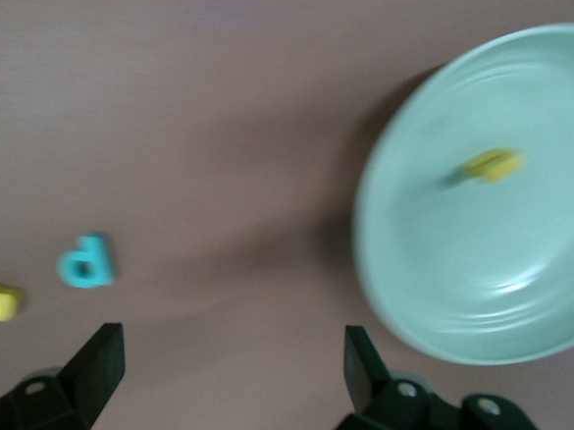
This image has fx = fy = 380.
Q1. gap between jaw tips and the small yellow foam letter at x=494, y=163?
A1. roughly 17 cm

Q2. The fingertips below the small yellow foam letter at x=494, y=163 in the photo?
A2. yes

